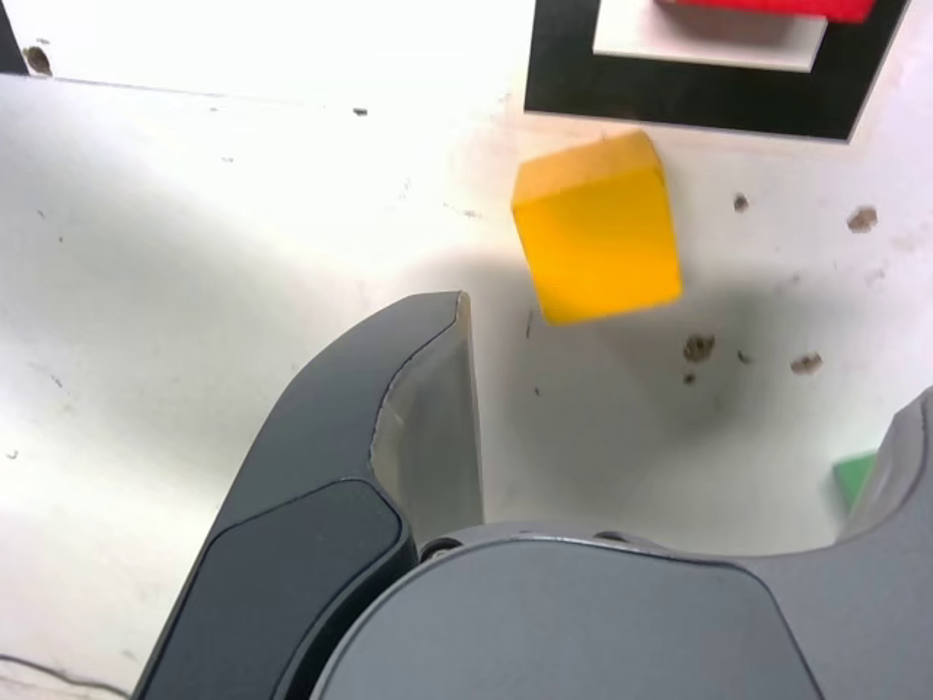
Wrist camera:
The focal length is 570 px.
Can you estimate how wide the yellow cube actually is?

3.8 cm

